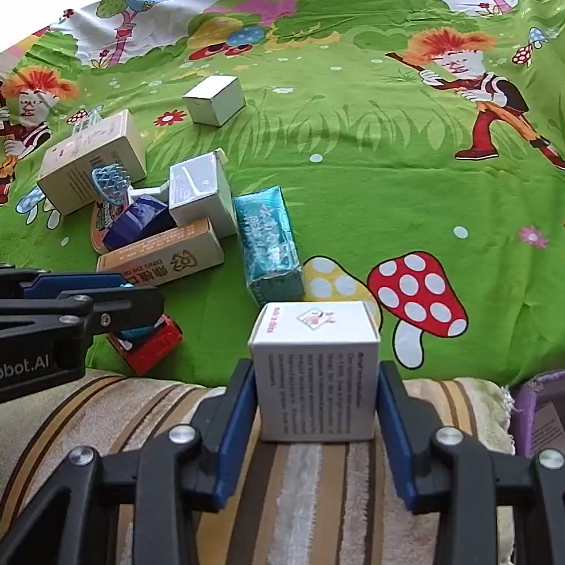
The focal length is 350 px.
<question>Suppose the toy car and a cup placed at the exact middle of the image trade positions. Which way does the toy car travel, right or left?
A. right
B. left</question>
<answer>A.</answer>
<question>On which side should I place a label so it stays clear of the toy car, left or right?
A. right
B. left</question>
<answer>A.</answer>
